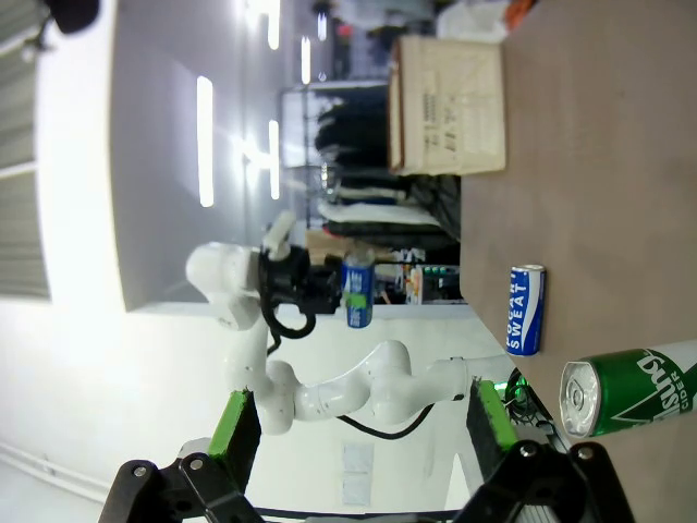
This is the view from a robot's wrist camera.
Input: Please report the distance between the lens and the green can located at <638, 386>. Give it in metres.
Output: Approximately 0.170m.
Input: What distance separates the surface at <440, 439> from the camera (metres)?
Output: Looks like 2.001m.
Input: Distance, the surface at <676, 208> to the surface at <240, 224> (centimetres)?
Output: About 359.3cm apart.
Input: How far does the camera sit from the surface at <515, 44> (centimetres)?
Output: The depth is 58.3cm.
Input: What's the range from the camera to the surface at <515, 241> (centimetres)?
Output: Its depth is about 66.7cm.
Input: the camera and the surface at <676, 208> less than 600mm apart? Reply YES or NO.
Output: YES
